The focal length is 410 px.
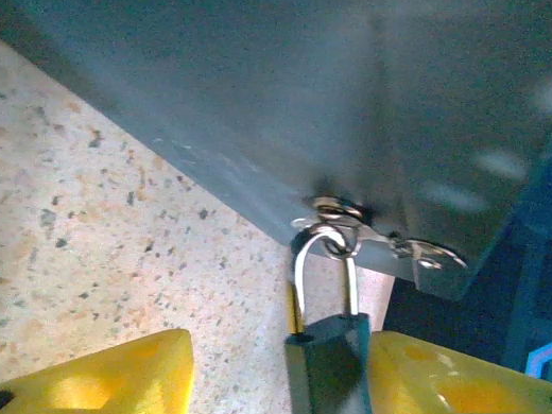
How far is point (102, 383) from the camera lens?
7.1cm

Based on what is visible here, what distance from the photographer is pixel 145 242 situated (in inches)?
4.04

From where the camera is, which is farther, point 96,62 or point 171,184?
point 171,184

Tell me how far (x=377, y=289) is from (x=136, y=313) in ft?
1.345

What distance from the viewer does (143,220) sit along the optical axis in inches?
3.94

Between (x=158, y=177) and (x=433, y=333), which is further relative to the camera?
(x=433, y=333)

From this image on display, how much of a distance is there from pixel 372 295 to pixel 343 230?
14.95 inches

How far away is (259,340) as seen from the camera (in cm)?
18.5

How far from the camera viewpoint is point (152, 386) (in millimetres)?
66

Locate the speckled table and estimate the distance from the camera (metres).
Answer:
[63, 211], 0.079 metres

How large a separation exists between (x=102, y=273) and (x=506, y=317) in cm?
66.3

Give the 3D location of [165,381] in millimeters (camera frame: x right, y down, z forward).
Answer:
(-19, 30, 72)

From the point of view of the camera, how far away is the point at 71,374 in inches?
2.73

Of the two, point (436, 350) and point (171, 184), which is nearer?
point (436, 350)

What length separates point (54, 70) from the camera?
0.068m

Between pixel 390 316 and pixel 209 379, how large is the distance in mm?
573

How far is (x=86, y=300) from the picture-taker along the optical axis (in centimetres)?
8.9

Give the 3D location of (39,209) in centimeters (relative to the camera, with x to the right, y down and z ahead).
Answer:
(-4.3, 0.0, 7.4)
